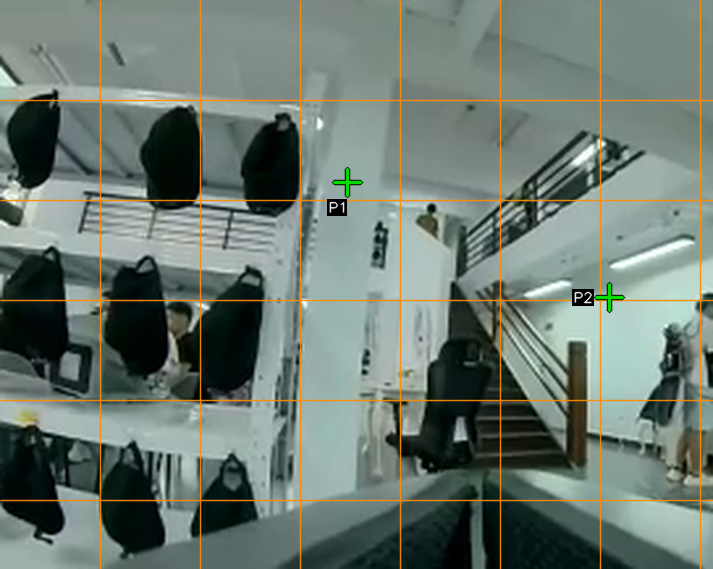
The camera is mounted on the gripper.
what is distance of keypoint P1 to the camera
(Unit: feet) 5.0
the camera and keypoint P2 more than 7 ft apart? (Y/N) Y
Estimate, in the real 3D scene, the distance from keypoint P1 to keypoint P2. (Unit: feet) 14.7
